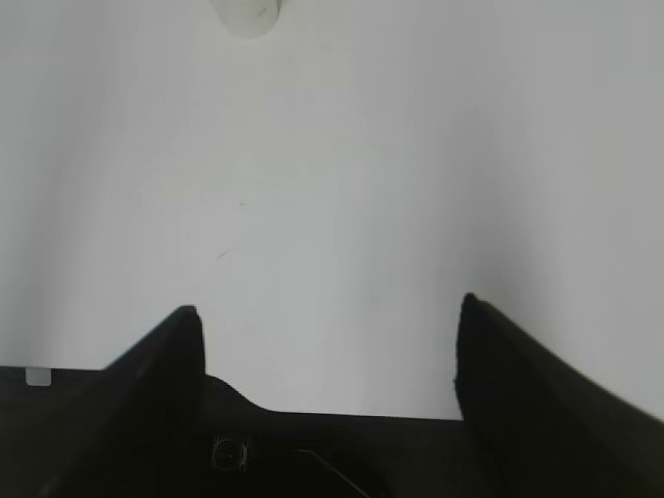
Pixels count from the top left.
Query: Taking 10 centimetres as the threshold, is pixel column 628, row 348 beyond it from the camera? Answer yes or no.
Result: yes
Query: Distance between pixel column 15, row 380 and pixel column 228, row 45 please
In centimeters, please.
Result: 34.3 centimetres
Query: what is distance of pixel column 15, row 380 to the camera
In centimeters, please.
Result: 41.3 centimetres
